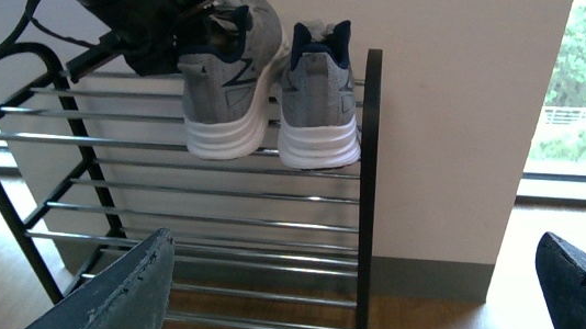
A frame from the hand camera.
Q: In this picture, the sneaker at pixel <317, 137> is left of the gripper or right?
A: left
Q: Robot, how far forward along the approach axis is the sneaker at pixel <317, 137> from your fingertips in millimeters?
A: 273
